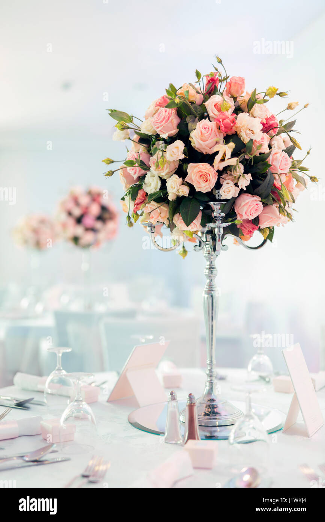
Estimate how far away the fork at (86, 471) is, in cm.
97.7
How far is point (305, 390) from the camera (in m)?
1.276
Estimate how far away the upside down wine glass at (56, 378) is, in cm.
156.0
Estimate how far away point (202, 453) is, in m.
0.996
